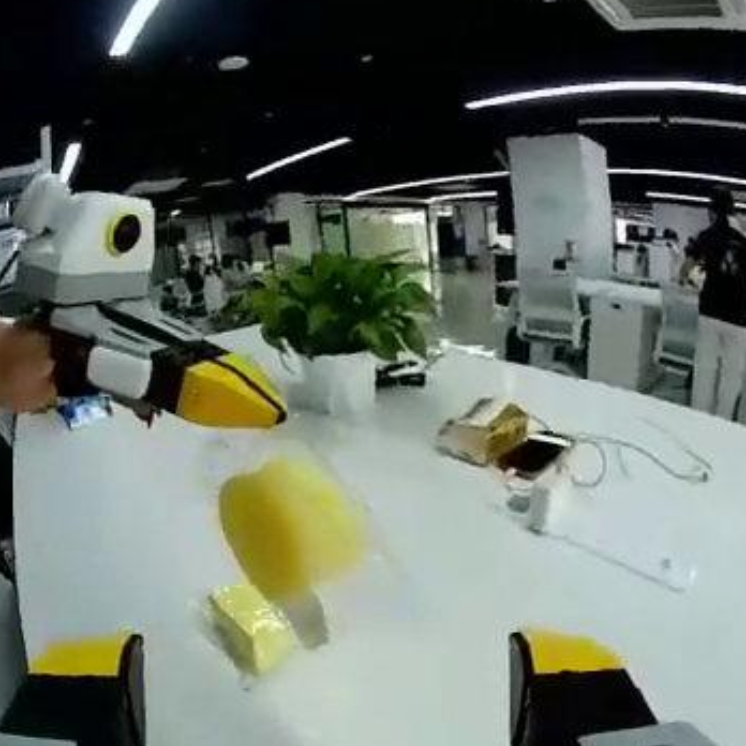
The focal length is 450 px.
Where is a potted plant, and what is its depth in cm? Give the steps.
Location: (344, 309)
Endpoints: (289, 350), (419, 285)
Apparent size = √((419 - 289)² + (350 - 285)²) = 145 px
Real size ≈ 28.0 cm
Distance = focal length × real size / apparent size = 450 × 28.0 / 145 = 86.9 cm
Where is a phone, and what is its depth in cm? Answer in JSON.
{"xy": [539, 453], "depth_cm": 65.1}
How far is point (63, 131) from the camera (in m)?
2.93
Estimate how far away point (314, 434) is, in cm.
84.2
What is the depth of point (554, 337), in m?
2.92
